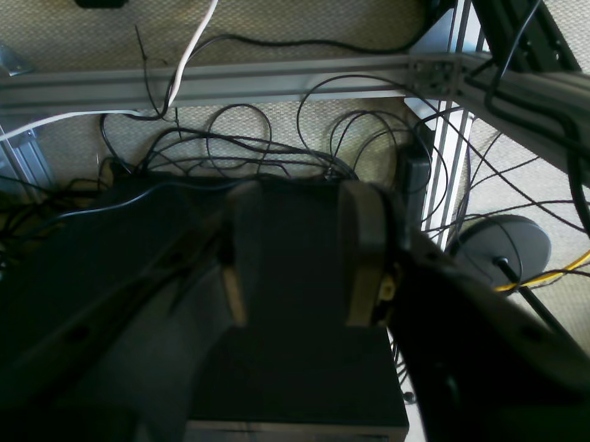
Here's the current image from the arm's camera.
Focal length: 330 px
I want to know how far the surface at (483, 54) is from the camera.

Somewhere near 18.5 inches.

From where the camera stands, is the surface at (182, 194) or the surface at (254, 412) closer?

The surface at (254, 412) is in front.

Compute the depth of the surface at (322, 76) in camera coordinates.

Approximately 22.0 inches.

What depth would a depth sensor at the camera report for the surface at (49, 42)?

24.5 inches.

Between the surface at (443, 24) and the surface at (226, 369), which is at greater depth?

the surface at (443, 24)

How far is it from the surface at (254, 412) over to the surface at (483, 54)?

About 21.3 inches, straight-line.

